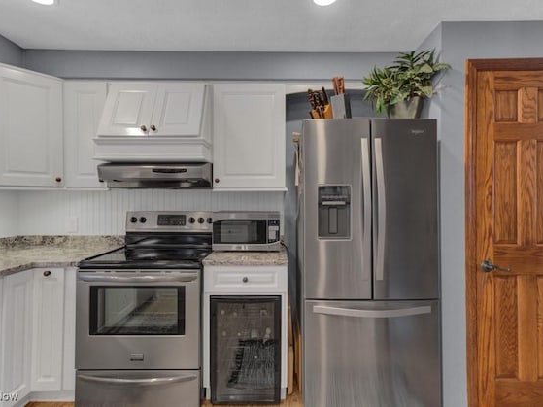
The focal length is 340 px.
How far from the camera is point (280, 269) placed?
2195 millimetres

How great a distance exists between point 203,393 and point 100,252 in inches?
50.9

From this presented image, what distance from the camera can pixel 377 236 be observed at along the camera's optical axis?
77.1 inches

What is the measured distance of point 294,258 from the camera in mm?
2875

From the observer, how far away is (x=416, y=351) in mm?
1983

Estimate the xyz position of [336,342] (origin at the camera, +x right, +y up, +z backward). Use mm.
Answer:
(387, -825, -2006)

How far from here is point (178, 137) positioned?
231 centimetres

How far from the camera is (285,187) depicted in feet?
8.25

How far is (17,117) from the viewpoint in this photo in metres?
2.31

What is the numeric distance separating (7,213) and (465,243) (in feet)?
10.9

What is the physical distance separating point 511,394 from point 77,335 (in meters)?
2.69

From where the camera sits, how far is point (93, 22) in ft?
7.12

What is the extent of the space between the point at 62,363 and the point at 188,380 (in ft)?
2.75

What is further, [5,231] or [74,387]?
[5,231]

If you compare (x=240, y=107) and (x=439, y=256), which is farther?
(x=240, y=107)

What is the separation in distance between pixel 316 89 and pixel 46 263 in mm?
2211

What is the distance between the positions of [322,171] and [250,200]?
3.07ft

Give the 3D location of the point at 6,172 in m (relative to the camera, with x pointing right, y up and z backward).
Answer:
(-1.77, 0.21, -2.28)

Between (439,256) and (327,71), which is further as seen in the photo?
(327,71)

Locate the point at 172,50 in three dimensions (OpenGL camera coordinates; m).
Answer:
(-0.74, 1.15, -2.55)

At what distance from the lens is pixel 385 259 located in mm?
1962
